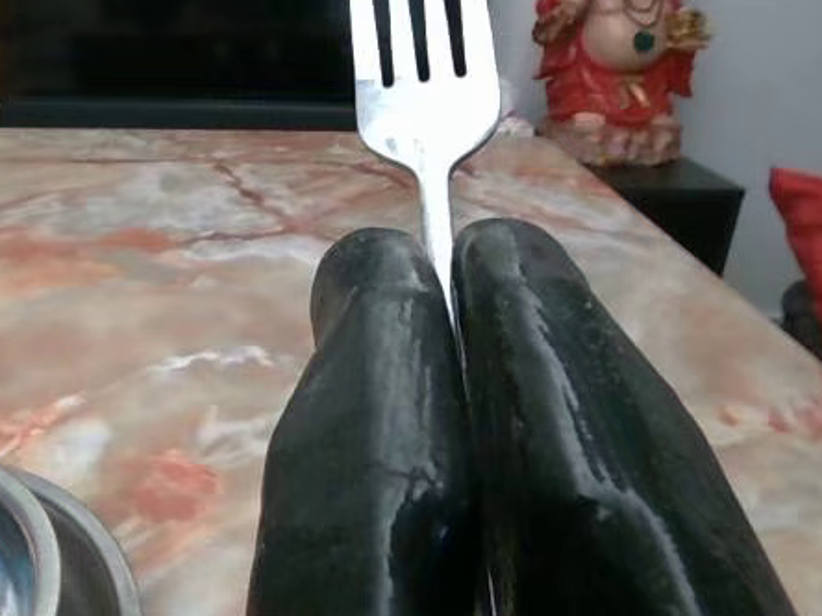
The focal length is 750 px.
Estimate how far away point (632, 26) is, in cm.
132.4
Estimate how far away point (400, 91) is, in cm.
12.4
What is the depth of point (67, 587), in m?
0.201
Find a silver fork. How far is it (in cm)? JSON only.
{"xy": [428, 123], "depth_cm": 12.0}
